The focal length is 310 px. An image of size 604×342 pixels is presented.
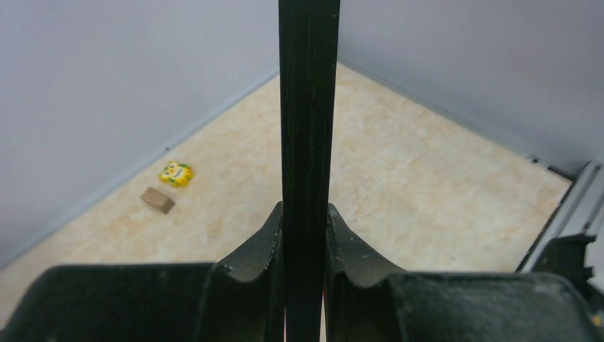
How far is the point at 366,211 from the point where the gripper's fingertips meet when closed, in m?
0.474

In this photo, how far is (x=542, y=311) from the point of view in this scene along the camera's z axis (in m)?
0.031

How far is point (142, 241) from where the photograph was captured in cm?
61.9

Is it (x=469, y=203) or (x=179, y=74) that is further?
(x=179, y=74)

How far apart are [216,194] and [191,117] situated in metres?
0.232

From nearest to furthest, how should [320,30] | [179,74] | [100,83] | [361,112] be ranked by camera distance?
[320,30] → [100,83] → [179,74] → [361,112]

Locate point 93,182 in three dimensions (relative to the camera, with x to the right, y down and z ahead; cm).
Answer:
(-47.0, 2.4, 67.1)

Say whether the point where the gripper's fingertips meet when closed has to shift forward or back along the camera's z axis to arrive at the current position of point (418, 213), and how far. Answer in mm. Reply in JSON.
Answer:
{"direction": "forward", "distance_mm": 441}

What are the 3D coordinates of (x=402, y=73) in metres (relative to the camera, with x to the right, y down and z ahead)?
(0.247, -0.255, 0.798)

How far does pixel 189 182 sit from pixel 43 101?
29.1cm

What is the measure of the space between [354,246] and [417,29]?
725mm

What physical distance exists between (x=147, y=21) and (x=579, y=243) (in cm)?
77.4

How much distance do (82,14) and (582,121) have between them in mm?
912

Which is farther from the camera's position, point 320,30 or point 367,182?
point 367,182

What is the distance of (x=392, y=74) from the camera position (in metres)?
0.819

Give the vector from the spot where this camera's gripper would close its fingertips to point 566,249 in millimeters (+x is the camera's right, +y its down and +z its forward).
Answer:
(333, 81, 241)

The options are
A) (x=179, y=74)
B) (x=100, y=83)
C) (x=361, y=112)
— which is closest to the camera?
(x=100, y=83)

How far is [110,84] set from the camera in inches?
23.32

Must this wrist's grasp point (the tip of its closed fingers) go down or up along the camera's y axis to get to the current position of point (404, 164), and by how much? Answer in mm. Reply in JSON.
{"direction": "up", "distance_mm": 34}

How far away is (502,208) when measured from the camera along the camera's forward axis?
0.576 metres

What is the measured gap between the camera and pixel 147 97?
65.8 centimetres

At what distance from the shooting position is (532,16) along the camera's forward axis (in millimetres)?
522

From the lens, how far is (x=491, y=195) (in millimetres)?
593

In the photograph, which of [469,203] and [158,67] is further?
[158,67]

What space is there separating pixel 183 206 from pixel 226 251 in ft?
0.498

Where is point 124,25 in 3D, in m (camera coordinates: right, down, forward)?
(-0.334, -0.266, 0.555)

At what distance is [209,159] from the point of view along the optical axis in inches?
28.37
